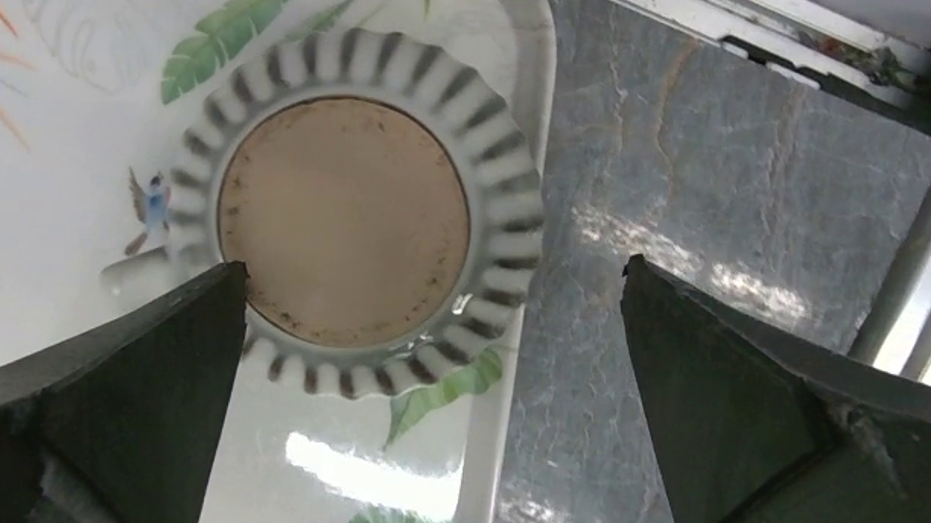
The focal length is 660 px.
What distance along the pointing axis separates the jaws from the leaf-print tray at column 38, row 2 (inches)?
4.6 in

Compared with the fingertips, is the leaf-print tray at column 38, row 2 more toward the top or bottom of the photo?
top

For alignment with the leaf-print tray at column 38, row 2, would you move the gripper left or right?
left

